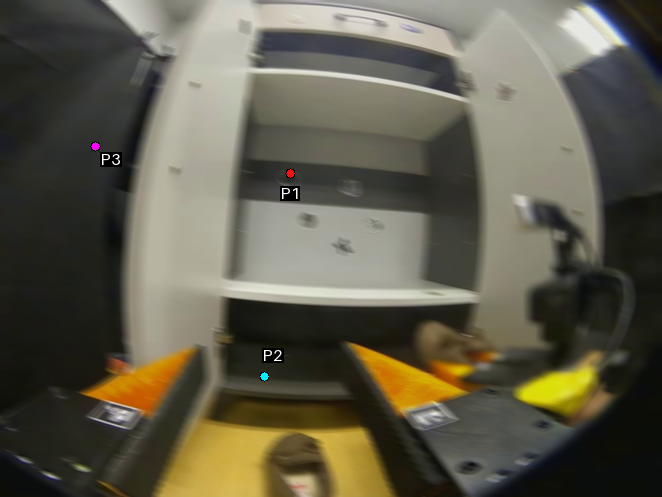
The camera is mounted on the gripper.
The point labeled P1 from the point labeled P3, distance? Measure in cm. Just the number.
69.9

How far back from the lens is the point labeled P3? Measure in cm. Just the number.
61.7

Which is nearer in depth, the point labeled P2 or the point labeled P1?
point labeled P2

